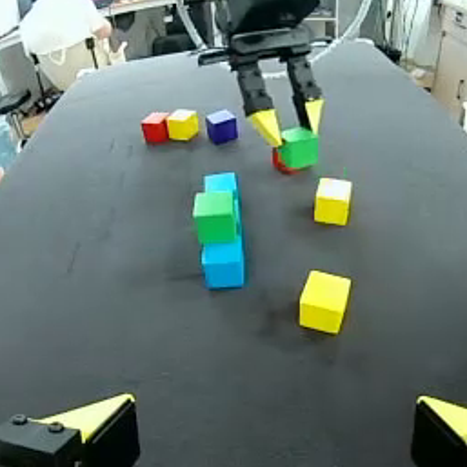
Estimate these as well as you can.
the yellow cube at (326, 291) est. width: 1.3 inches
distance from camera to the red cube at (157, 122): 18.1 inches
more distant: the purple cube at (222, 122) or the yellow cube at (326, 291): The purple cube
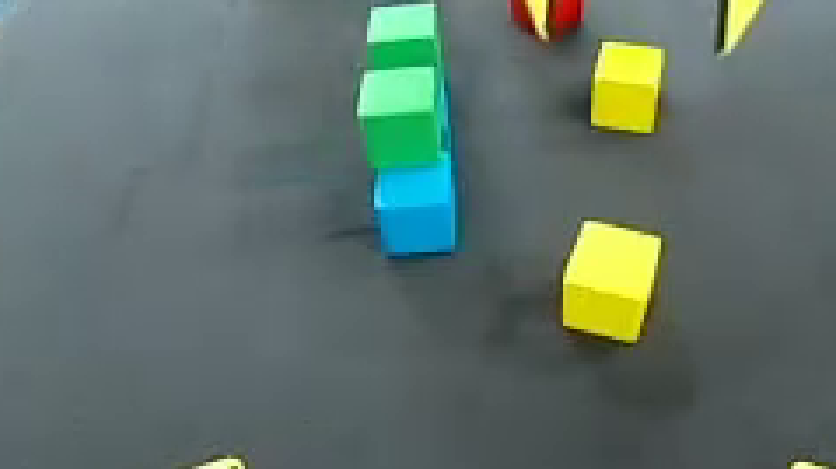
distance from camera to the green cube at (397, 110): 11.2 inches
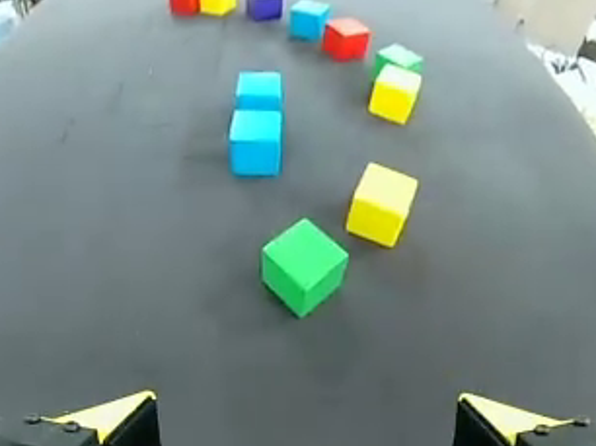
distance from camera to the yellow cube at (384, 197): 8.7 inches
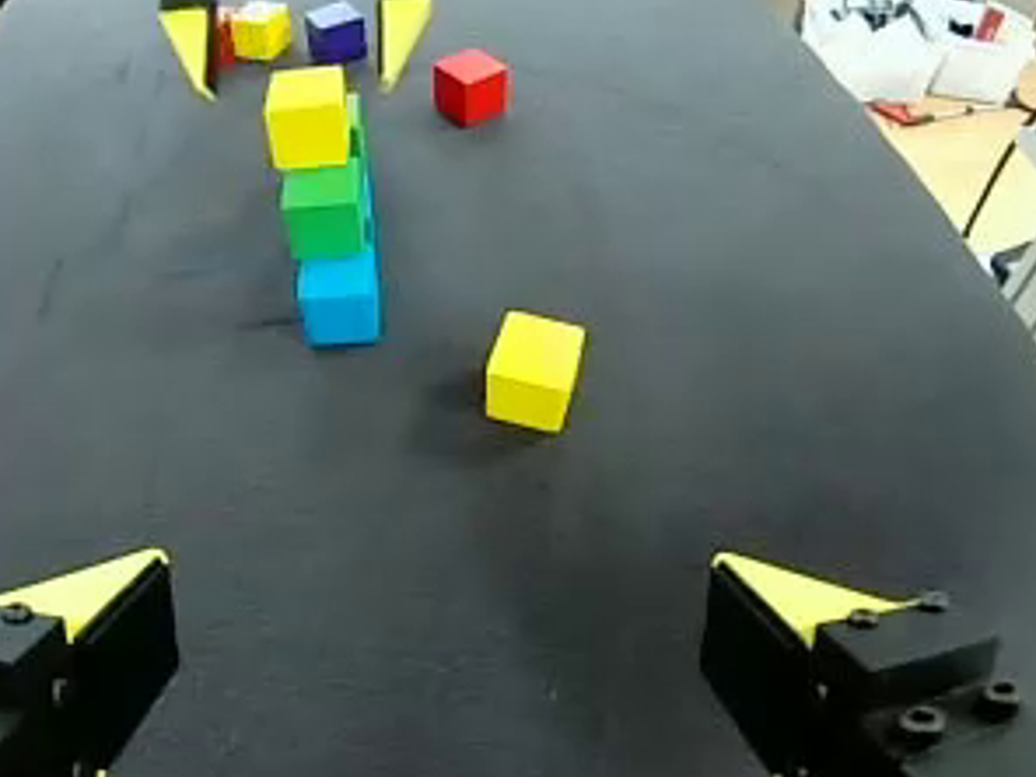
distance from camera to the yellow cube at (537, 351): 10.6 inches
